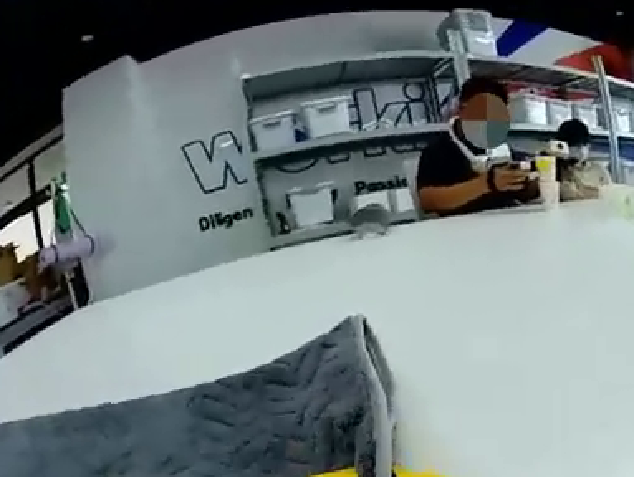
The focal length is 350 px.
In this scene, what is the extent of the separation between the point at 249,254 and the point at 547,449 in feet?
8.947

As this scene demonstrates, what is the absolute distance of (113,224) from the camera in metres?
2.601

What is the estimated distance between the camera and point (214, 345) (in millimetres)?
390

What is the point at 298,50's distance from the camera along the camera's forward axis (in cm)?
265.0

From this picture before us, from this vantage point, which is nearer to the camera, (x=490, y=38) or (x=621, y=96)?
(x=490, y=38)

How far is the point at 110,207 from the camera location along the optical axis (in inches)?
101.94

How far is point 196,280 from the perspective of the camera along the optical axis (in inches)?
37.38

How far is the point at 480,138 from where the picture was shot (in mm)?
1186

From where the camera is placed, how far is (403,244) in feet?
2.515

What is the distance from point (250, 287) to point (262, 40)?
8.830ft

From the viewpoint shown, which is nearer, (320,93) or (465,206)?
(465,206)

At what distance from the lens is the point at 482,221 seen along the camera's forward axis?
90.1 cm

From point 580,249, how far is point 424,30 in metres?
2.989

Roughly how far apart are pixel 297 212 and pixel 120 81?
6.699 feet

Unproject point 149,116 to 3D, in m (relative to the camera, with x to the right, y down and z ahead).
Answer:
(-1.421, -1.061, 2.584)

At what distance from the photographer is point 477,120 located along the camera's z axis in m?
1.181

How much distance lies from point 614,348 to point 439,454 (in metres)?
0.163

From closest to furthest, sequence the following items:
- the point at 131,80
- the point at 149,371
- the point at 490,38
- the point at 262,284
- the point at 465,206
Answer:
1. the point at 149,371
2. the point at 262,284
3. the point at 465,206
4. the point at 490,38
5. the point at 131,80

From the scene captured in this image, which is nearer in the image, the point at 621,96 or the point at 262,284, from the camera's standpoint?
the point at 262,284

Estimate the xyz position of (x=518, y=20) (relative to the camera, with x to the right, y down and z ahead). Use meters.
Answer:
(1.916, -2.441, 2.714)

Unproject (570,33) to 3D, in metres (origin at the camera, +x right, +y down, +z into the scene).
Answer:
(2.671, -2.583, 2.742)

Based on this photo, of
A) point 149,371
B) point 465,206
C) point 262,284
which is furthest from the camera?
point 465,206

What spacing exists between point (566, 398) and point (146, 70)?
3.334m
